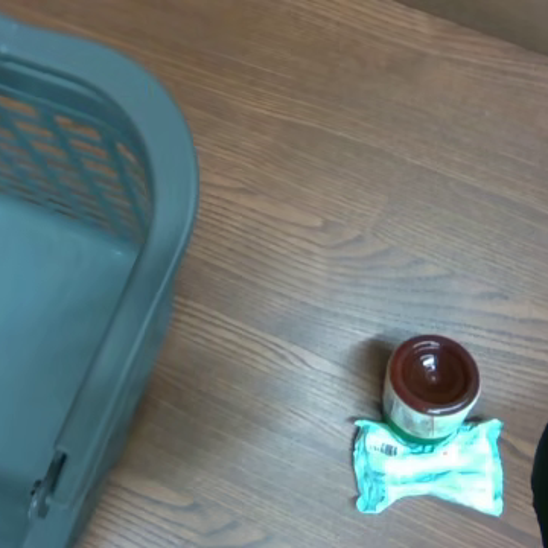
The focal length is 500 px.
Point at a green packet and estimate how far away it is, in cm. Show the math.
Position in the image: (449, 469)
Edges: (353, 467), (501, 467)
Apparent span = 501 - 353 = 148 px
Physical span ≈ 12.0 cm
Depth = focal length · physical span / apparent span = 500 · 12.0 / 148 = 40.5 cm
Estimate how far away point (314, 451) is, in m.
0.441
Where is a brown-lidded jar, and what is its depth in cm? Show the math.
Position in the image: (433, 388)
Edges: (402, 430), (456, 343)
Apparent span = √((456 - 402)² + (430 - 343)²) = 102 px
Physical span ≈ 8.0 cm
Depth = focal length · physical span / apparent span = 500 · 8.0 / 102 = 39.2 cm
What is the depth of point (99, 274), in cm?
44.8
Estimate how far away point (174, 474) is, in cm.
44.0
